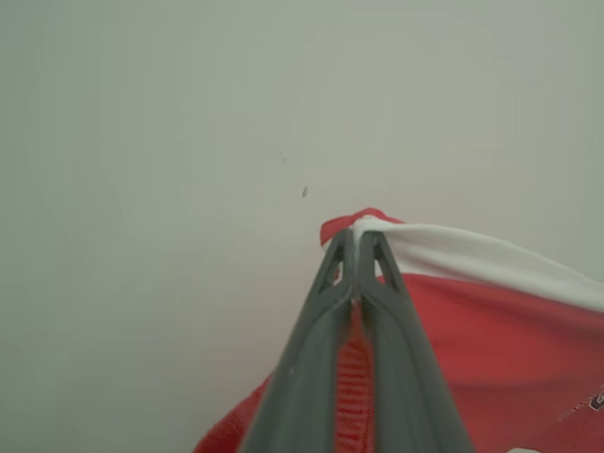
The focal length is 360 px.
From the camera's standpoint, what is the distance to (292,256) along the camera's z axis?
0.318 meters

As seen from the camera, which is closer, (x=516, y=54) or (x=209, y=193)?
(x=209, y=193)

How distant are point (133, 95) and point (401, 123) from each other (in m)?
0.211

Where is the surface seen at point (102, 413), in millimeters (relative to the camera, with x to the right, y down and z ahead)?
(-164, 156, 310)

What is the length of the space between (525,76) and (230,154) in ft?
1.173

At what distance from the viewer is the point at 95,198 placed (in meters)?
0.270

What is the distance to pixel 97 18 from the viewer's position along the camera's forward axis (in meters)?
0.243

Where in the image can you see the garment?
(525,361)

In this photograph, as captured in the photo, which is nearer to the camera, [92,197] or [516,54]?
[92,197]

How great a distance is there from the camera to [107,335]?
0.295 m

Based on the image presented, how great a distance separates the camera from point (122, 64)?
0.830ft

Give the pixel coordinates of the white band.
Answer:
(504, 259)

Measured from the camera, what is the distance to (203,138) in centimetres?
27.7

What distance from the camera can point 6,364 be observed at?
282mm

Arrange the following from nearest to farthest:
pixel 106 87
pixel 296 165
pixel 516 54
pixel 106 87
pixel 296 165
pixel 516 54

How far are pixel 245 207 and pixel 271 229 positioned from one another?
28 millimetres

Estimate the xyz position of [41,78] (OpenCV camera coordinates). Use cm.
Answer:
(-16.5, -9.4, 24.4)

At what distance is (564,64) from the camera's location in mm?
387

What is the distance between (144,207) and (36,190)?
0.066 meters
